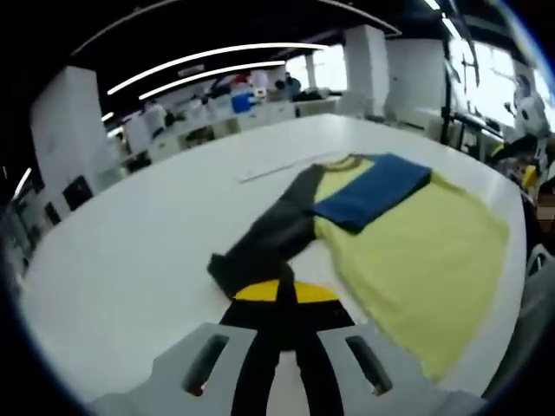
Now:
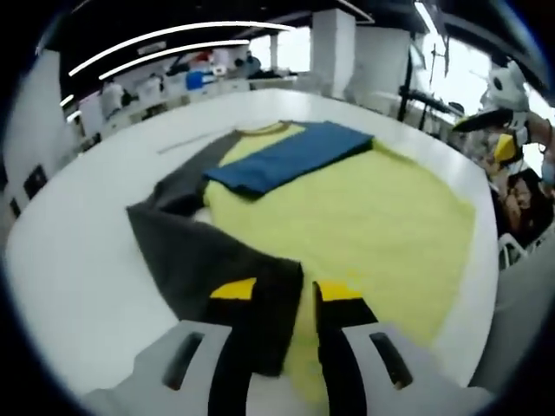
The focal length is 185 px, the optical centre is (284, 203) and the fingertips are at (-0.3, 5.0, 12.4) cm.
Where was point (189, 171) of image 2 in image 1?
[290, 206]
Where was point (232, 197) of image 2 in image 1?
[341, 231]
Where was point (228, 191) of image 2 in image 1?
[335, 225]
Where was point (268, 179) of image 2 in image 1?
[365, 215]
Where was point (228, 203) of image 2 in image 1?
[341, 237]
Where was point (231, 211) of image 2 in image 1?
[346, 245]
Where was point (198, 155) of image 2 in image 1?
[290, 191]
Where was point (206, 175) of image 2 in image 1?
[311, 211]
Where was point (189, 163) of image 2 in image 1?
[285, 199]
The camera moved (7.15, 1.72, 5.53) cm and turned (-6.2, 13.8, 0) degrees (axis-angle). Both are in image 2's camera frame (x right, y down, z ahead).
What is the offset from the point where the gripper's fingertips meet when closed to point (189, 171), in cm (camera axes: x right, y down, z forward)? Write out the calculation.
Same point in image 1: (290, 206)
Lens distortion: too large to triangulate
Depth ~ 22.9 cm
Right of the camera ~ -13.2 cm
Down from the camera ~ -4.5 cm
Offset = (right, down, depth) - fingertips = (-13.2, -4.5, 22.9) - (-0.3, 5.0, 12.4) = (-12.9, -9.5, 10.5) cm
Is that point where the fingertips would close? no
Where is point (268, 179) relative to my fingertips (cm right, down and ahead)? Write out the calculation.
Same point in image 1: (365, 215)
Lens distortion: too large to triangulate
Depth ~ 21.2 cm
Right of the camera = (x - centre x) * depth / focal length = (268 - 284) * 21.2 / 185 = -1.8 cm
Down from the camera = (y - centre y) * depth / focal length = (179 - 203) * 21.2 / 185 = -2.8 cm
Offset = (right, down, depth) - fingertips = (-1.8, -2.8, 21.2) - (-0.3, 5.0, 12.4) = (-1.5, -7.8, 8.8) cm
Is that point where the fingertips would close? no
